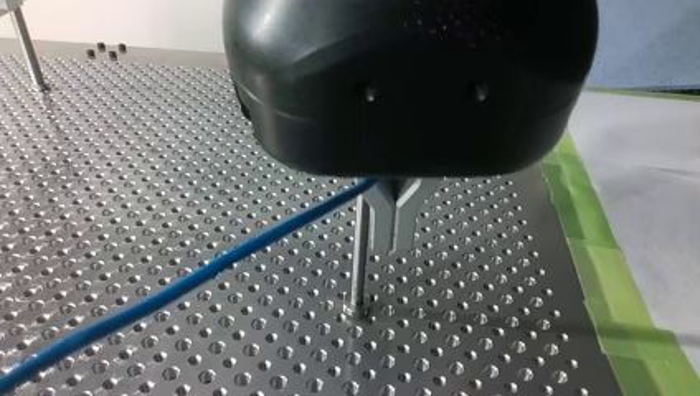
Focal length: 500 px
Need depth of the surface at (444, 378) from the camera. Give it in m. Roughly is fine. 0.29 m.
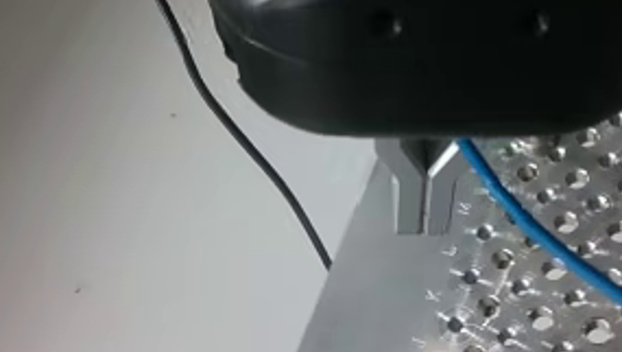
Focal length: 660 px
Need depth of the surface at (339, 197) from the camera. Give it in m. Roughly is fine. 1.10 m.
